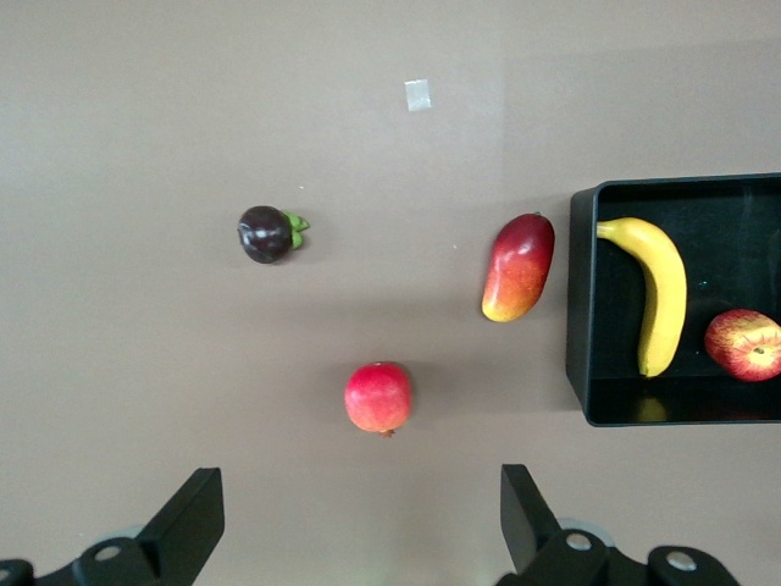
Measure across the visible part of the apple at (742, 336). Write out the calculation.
True size: about 7.6 cm
Edge pixels: (742, 309), (742, 380)
Size in pixels = 380 - 309 = 71 px
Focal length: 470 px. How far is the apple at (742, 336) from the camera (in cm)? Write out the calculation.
Depth = focal length * true size / size in pixels = 470 * 7.6 / 71 = 50.3 cm
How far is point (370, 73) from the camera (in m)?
0.503
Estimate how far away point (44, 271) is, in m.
0.571
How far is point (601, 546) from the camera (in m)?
0.103
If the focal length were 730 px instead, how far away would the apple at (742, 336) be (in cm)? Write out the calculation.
Depth = focal length * true size / size in pixels = 730 * 7.6 / 71 = 78.1 cm
